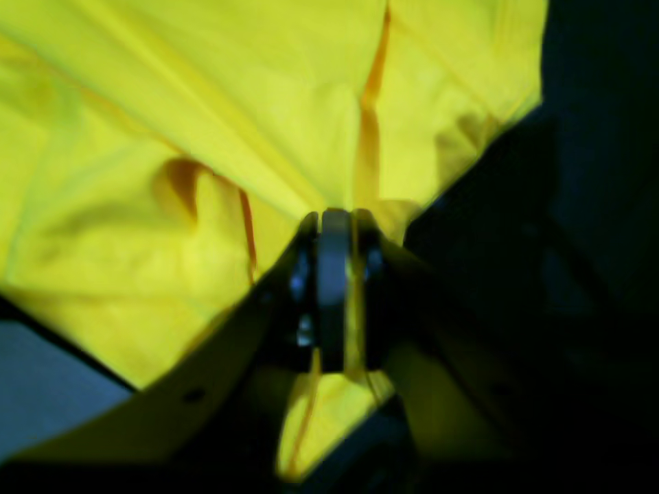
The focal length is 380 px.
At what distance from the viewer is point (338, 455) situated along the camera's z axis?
0.174 m

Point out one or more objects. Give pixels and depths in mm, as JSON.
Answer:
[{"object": "t-shirt", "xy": [181, 125], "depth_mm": 148}]

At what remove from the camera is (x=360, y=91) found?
0.139 m

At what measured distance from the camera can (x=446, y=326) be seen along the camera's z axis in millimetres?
68

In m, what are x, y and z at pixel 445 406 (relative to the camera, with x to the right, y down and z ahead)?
(0.019, 0.026, 0.061)

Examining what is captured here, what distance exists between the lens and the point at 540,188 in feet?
0.507

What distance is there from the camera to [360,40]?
135 millimetres

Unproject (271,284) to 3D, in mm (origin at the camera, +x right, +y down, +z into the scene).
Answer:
(-13, 8, 85)

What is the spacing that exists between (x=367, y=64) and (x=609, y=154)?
4.19 inches

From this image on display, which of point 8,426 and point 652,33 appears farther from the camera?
point 8,426

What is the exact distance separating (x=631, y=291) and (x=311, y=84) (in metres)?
0.161

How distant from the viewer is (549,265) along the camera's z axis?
0.159 m

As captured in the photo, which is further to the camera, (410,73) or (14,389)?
(14,389)

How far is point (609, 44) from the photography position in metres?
0.143

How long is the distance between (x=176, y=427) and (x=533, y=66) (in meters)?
0.169

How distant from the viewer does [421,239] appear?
16.3cm

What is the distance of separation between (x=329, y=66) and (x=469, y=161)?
6.8cm
